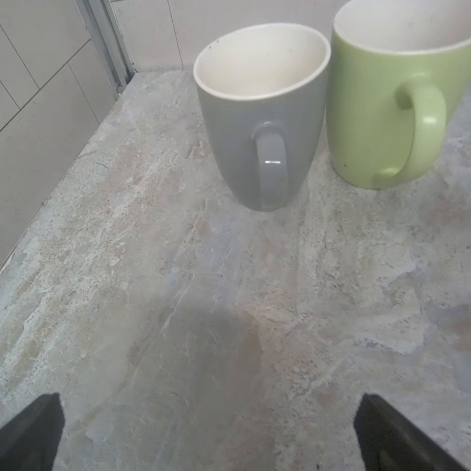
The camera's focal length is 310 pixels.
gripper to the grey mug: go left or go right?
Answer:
right
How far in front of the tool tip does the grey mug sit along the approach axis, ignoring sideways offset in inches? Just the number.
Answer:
4.5
